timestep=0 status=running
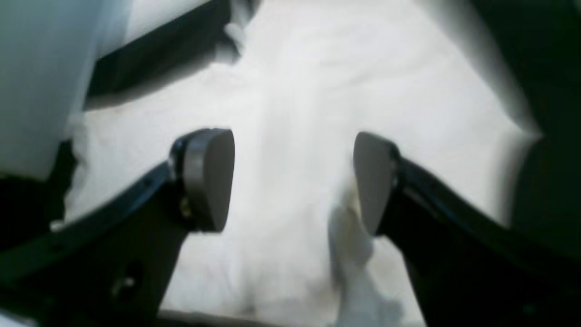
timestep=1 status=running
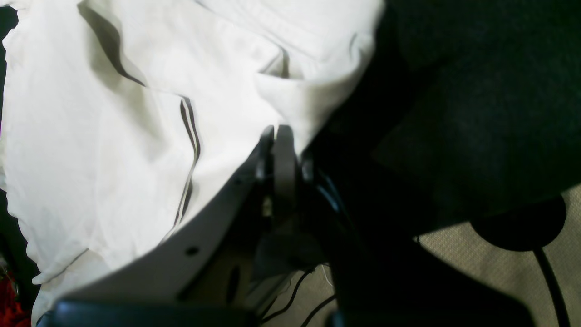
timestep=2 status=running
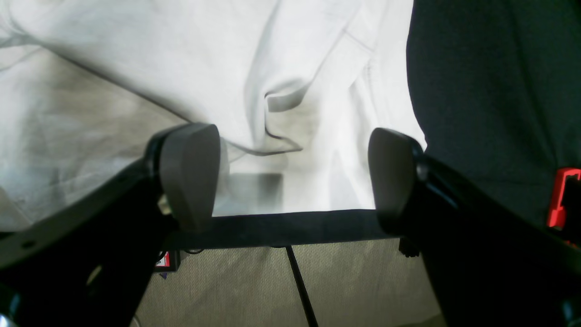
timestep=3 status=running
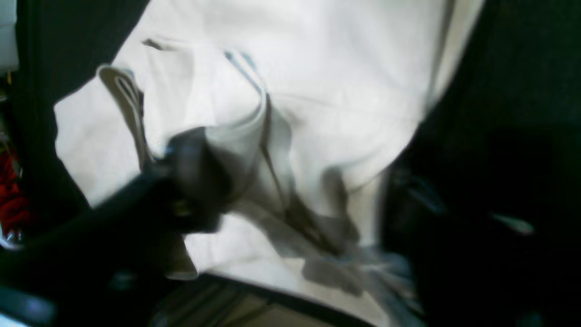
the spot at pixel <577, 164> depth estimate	6.1 cm.
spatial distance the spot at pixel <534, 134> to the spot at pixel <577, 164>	1.1 cm.
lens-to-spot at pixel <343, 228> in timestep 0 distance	23.4 cm.
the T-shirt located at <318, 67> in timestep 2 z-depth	15.4 cm.
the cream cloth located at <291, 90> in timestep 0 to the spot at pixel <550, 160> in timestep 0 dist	23.3 cm.
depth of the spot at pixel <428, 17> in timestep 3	7.6 cm.
